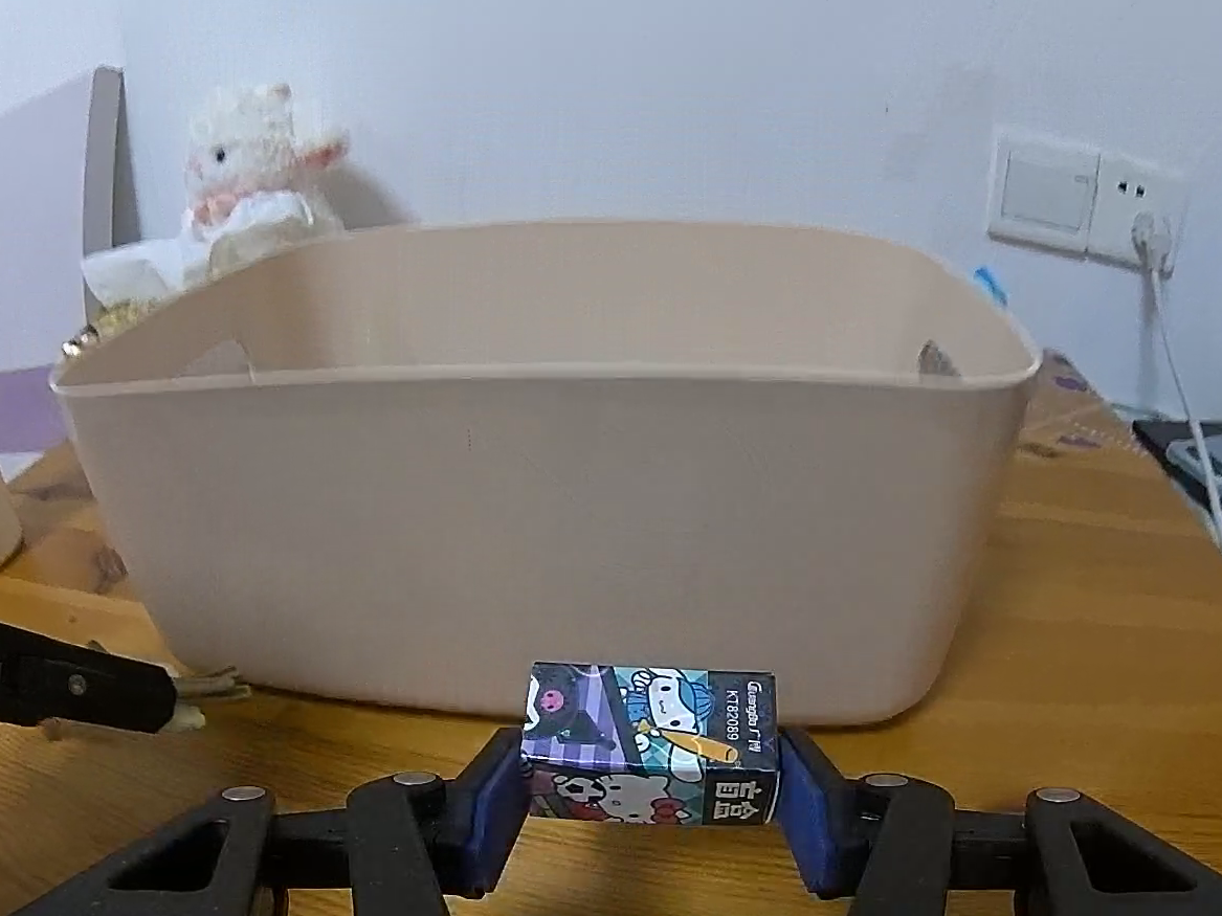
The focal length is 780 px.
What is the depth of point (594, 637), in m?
0.199
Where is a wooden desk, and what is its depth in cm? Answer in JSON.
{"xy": [1130, 670], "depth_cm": 25.3}
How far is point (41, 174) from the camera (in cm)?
50.7
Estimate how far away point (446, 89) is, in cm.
52.1
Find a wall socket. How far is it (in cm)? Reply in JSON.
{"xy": [1135, 209], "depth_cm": 49.2}
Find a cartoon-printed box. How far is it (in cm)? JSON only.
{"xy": [656, 745], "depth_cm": 12.9}
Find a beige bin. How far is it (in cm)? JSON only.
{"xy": [543, 503], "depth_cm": 17.4}
